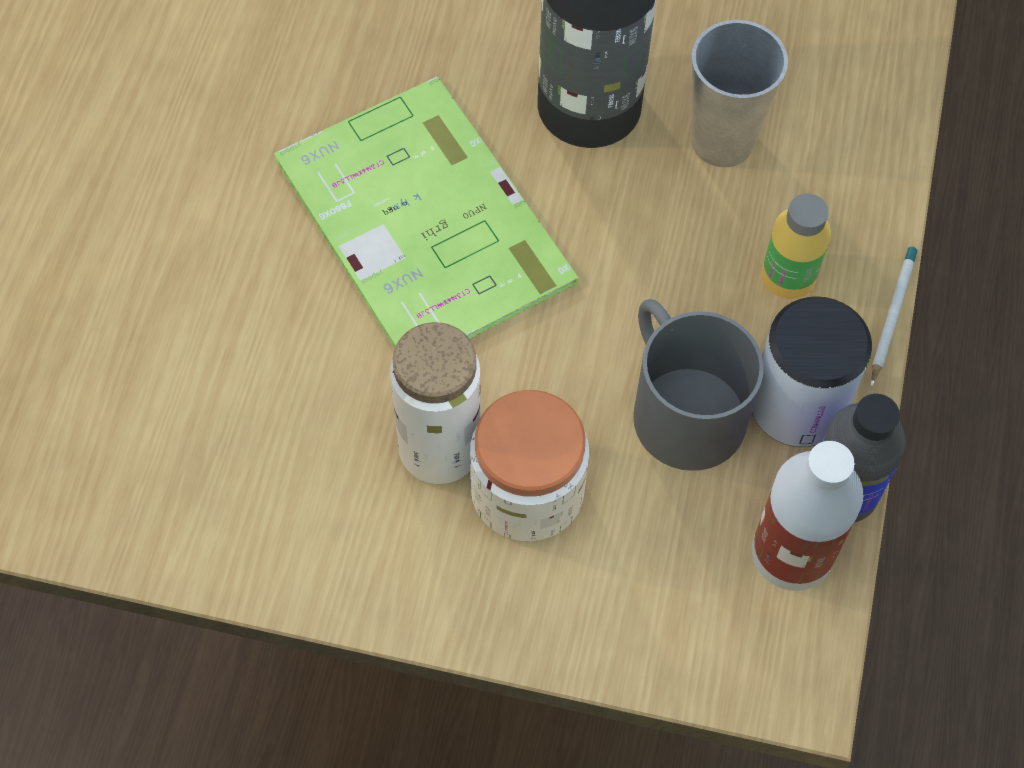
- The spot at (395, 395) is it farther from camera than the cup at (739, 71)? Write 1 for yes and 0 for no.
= 0
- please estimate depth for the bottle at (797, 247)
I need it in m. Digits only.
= 1.34
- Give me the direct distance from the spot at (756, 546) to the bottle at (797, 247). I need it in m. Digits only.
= 0.23
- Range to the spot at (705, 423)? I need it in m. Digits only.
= 1.26
